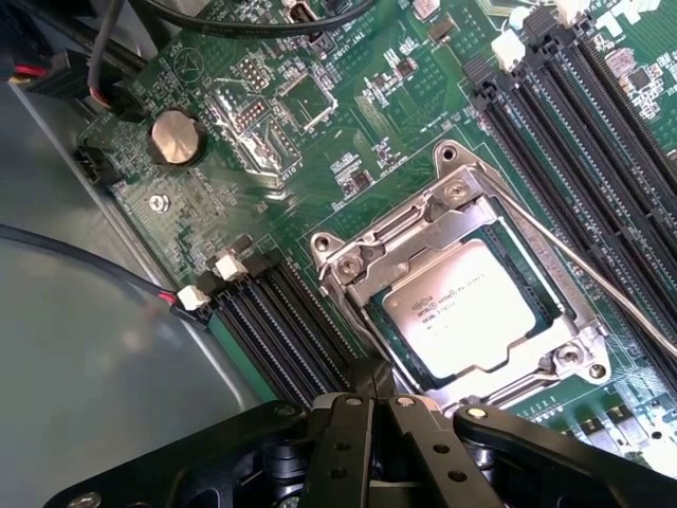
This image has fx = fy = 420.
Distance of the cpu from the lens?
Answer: ~14.6 centimetres.
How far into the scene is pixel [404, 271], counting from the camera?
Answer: ~14.8 centimetres.
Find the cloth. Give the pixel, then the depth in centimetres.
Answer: Not in the image.
